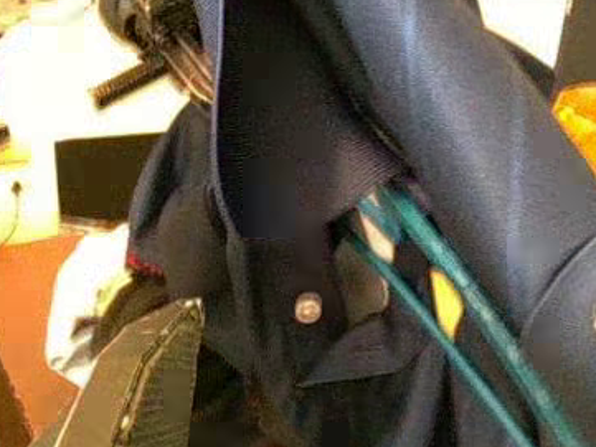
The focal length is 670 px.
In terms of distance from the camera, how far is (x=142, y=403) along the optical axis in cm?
8.2

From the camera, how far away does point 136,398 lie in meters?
0.082

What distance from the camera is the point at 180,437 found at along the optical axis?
91 millimetres

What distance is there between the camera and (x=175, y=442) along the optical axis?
0.090m

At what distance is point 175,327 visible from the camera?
0.321 ft

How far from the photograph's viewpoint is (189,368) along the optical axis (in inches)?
3.90
